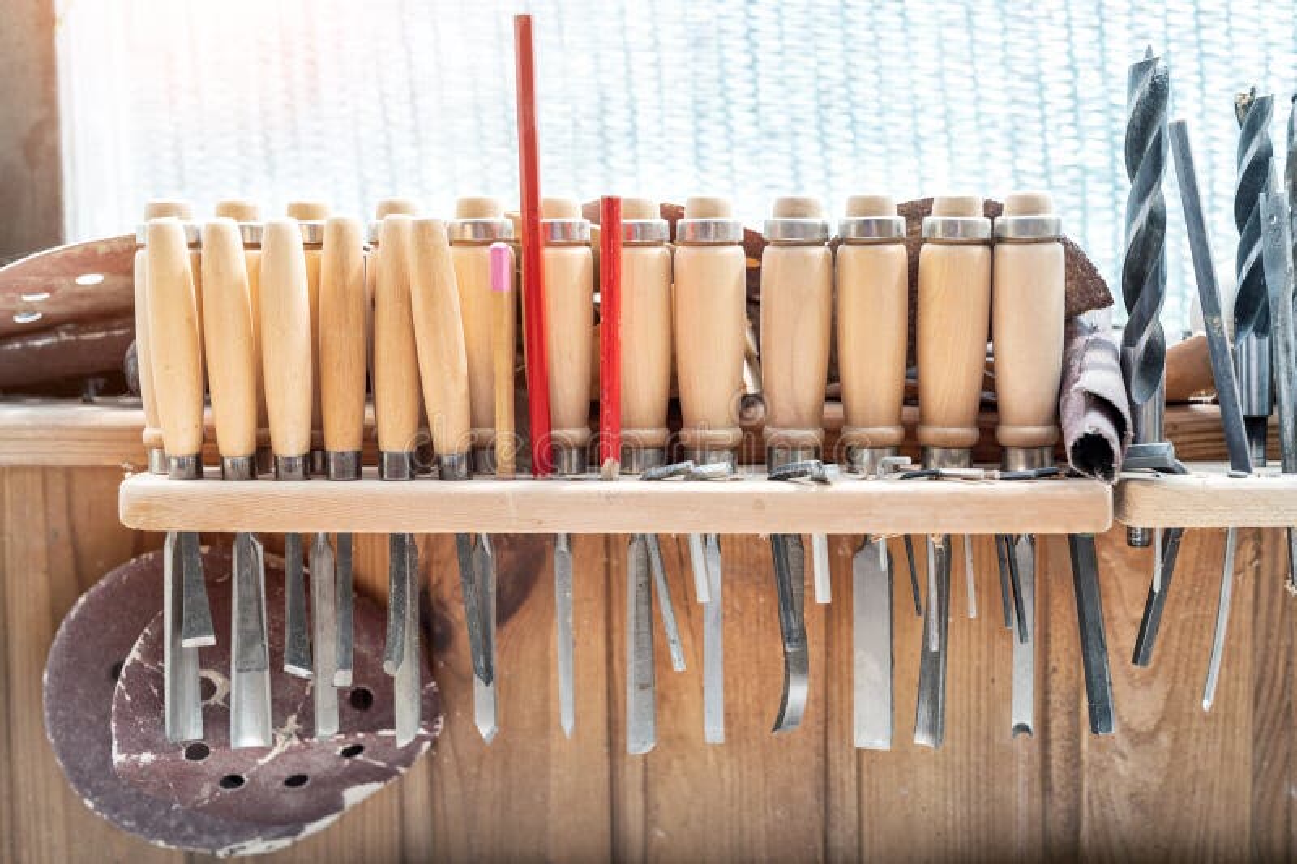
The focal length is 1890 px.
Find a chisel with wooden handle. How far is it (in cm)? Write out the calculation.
Pixel: (949, 404)
Endpoints: (929, 744), (958, 200)
Size in the image = √((958 − 929)² + (744 − 200)²) = 545 px
Real size ≈ 25.9 cm
Distance from the camera = focal length × real size ÷ size in the image = 1890 × 25.9 ÷ 545 = 89.8 cm
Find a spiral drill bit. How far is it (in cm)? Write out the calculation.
Pixel: (1147, 256)
Endpoints: (1142, 543), (1147, 52)
Size in the image = √((1147 − 1142)² + (543 − 52)²) = 491 px
Real size ≈ 22.9 cm
Distance from the camera = focal length × real size ÷ size in the image = 1890 × 22.9 ÷ 491 = 88.1 cm
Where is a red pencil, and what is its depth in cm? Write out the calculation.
Pixel: (530, 248)
Endpoints: (521, 15), (540, 475)
Size in the image = √((540 − 521)² + (475 − 15)²) = 460 px
Real size ≈ 21.7 cm
Distance from the camera = focal length × real size ÷ size in the image = 1890 × 21.7 ÷ 460 = 89.2 cm
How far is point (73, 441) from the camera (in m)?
1.01
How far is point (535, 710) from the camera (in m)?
1.05
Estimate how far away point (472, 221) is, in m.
0.90
